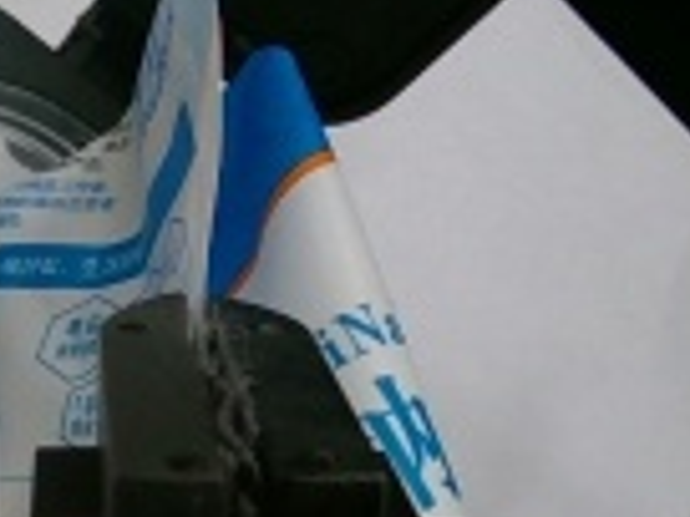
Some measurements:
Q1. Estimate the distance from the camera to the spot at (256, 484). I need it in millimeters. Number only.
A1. 86

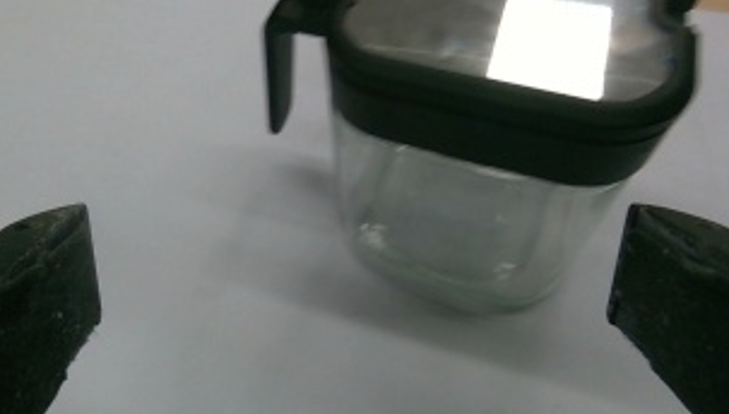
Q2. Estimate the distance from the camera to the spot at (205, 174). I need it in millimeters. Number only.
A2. 201

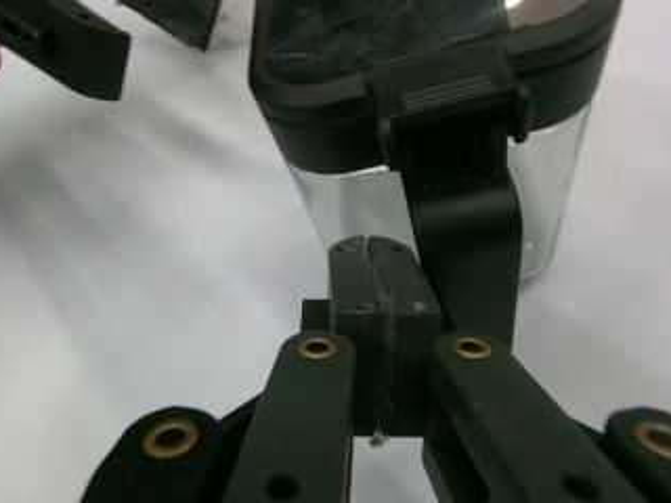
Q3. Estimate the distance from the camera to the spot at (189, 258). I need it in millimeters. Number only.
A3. 188

